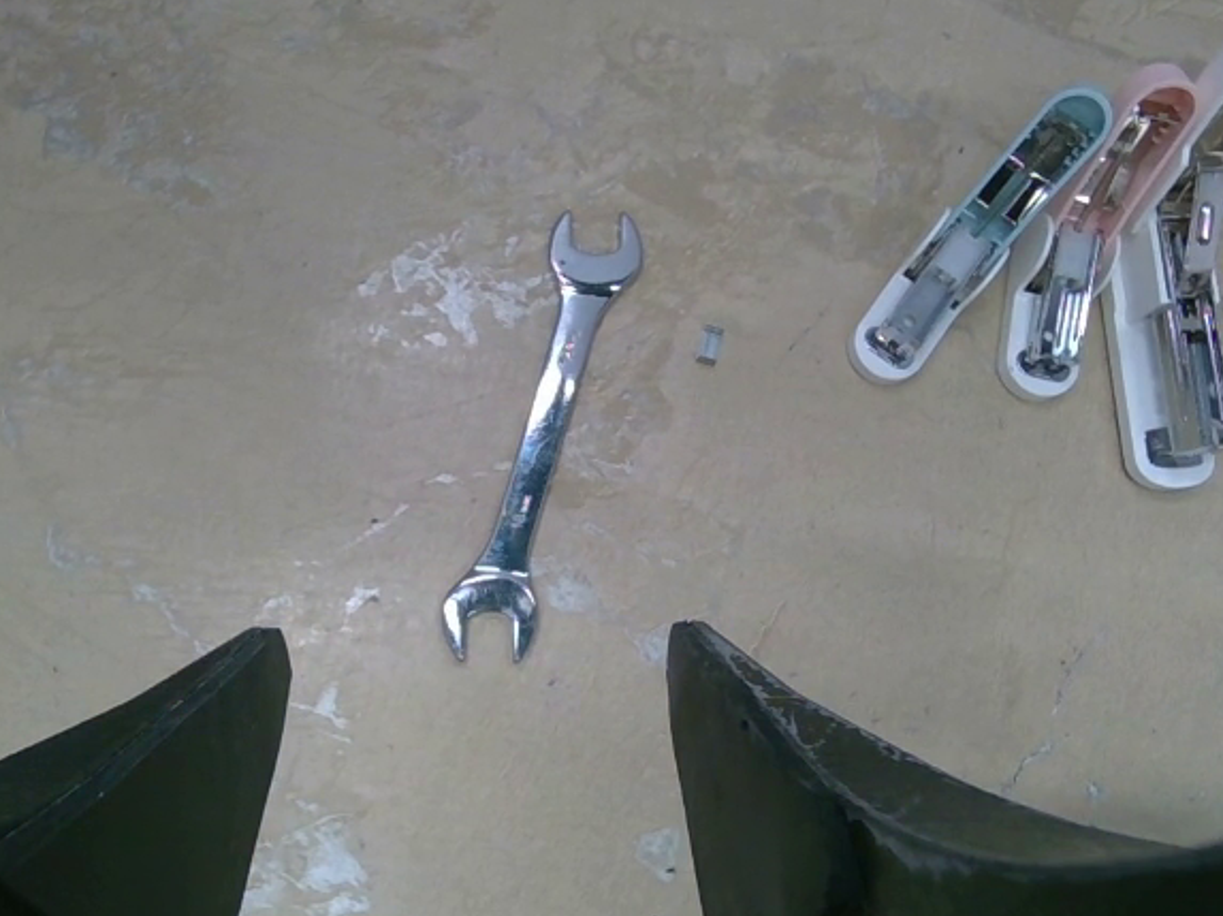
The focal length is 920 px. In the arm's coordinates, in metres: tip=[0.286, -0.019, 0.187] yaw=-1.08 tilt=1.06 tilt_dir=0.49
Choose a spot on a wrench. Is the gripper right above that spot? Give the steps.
Wrench: pixel (489, 590)
Spot straight below the gripper: (493, 672)
Offset right in the image ≈ -0.002 m
Offset up in the image ≈ 0.028 m
Image right, in the arm's axes = (cos(yaw), sin(yaw)) = (cos(-1.08), sin(-1.08)) = (0.471, -0.882)
Image up, in the arm's axes = (-sin(yaw), cos(yaw)) = (0.882, 0.471)
Move = offset right * image right + offset up * image up = -0.002 * (0.471, -0.882) + 0.028 * (0.882, 0.471) = (0.024, 0.015) m
Goal = tip + move = (0.286, -0.019) + (0.024, 0.015) = (0.310, -0.004) m
Length of the move = sqrt(0.024^2 + 0.015^2) = 0.028 m
Lined up (within 0.02 m)? 0.028 >= 0.02, so no
